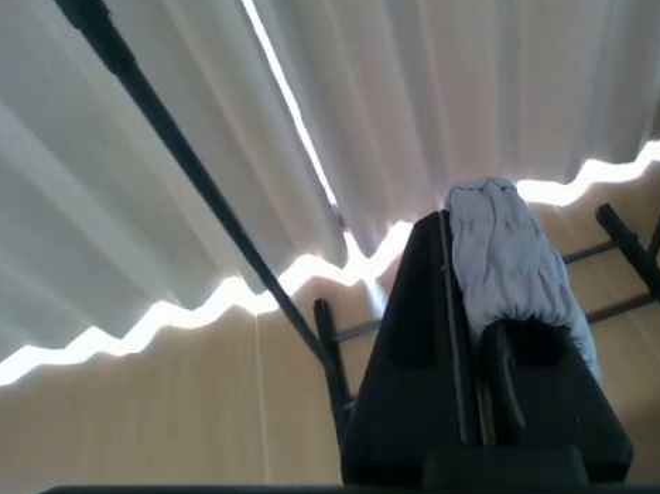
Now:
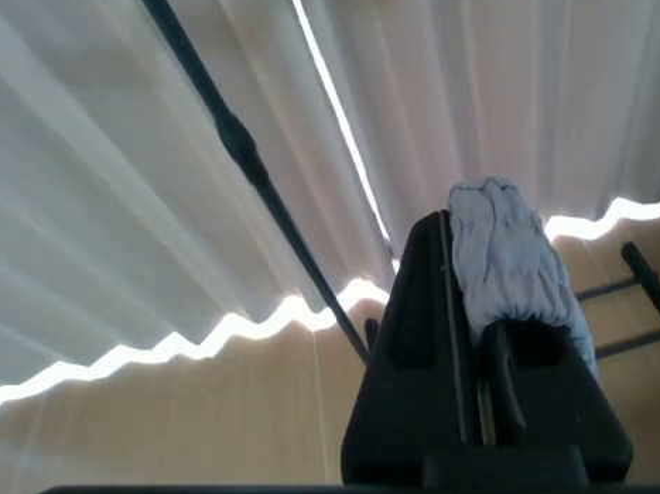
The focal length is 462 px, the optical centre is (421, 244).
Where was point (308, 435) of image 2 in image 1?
[249, 433]
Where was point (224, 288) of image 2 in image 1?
[151, 273]
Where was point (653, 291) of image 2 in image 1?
[633, 254]
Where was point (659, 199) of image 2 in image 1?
[633, 159]
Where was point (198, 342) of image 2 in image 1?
[121, 336]
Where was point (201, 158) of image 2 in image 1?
[99, 102]
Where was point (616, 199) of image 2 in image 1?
[588, 161]
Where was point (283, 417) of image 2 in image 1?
[219, 414]
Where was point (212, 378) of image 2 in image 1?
[139, 376]
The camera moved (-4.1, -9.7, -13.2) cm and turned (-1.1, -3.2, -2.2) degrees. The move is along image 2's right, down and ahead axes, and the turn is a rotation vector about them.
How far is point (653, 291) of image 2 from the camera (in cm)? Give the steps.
Same point in image 1: (633, 254)
Lens distortion: small
With the camera's turn undone = (633, 254) rotated by (1.1, 3.2, 2.2) degrees = (665, 254)
Shift in y = 254 - 291 = -37 px
Pixels from centre = 254 - 244 = 10 px
Depth = (focal length * move down - pixels from centre * move ahead) / shift = (462 * (-9.7) - 10 * (-13.2)) / (-37) = (-4481.4 - (-132)) / (-37) = -4349.4 / (-37) = 117.6 cm
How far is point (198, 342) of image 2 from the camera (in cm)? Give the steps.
Same point in image 1: (121, 336)
Lens distortion: small
With the camera's turn undone = (121, 336) rotated by (1.1, 3.2, 2.2) degrees = (154, 313)
Shift in x = 154 - 198 = -44 px
Pixels from centre = 154 - 421 = -267 px
Depth = (focal length * move right - pixels from centre * move ahead) / shift = (462 * (-4.1) - (-267) * (-13.2)) / (-44) = (-1894.2 - 3524.4) / (-44) = -5418.6 / (-44) = 123.2 cm
